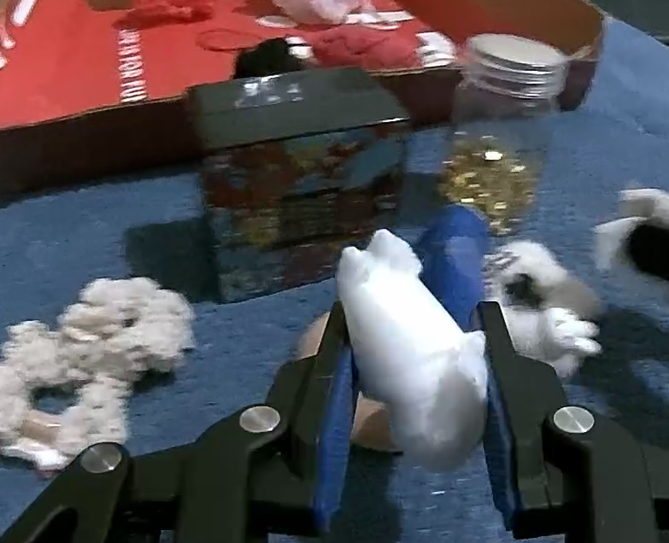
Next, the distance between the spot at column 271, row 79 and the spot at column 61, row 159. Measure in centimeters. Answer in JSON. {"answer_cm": 10.8}
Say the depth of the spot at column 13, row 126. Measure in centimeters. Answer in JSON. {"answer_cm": 18.3}
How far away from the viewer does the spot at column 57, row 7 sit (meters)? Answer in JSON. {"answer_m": 0.320}
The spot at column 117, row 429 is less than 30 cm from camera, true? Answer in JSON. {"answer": true}
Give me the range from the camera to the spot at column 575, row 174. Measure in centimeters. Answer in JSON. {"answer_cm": 25.6}
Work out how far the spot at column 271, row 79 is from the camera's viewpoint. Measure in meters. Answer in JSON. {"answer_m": 0.169}
